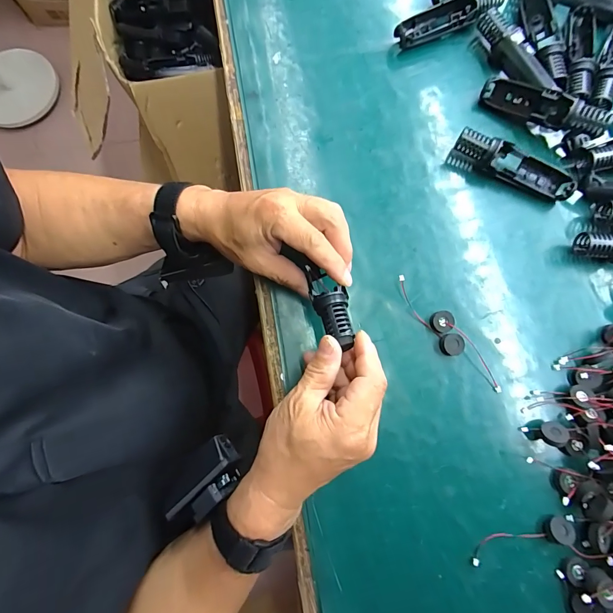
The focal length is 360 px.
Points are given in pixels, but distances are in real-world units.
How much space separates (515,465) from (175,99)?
2.193 ft

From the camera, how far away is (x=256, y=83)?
0.396 m

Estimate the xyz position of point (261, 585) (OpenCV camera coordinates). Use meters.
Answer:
(-0.105, 0.653, 0.847)

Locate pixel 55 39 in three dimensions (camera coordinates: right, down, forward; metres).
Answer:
(-0.949, -1.010, 1.367)

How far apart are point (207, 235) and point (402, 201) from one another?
0.200 m

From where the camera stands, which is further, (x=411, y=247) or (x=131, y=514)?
(x=411, y=247)

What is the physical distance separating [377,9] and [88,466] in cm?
53.3

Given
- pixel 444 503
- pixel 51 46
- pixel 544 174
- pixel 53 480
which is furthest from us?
pixel 51 46

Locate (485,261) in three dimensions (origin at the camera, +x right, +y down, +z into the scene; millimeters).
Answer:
(180, -45, 362)

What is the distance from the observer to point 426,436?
333mm

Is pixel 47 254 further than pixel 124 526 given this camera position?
Yes

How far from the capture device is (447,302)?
1.164ft

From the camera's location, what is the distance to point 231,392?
1.769ft

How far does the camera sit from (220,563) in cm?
26.4

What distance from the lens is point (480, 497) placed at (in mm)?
323

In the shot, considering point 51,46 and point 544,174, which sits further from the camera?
point 51,46

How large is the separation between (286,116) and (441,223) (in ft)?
0.659

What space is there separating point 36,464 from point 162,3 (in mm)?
744

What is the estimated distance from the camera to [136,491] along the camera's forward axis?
30.2 cm

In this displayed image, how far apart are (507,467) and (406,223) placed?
247 mm

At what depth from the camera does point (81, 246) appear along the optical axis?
343 millimetres

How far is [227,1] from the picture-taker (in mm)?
422

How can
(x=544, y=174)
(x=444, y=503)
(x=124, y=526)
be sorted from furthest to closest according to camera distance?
(x=544, y=174) > (x=444, y=503) > (x=124, y=526)
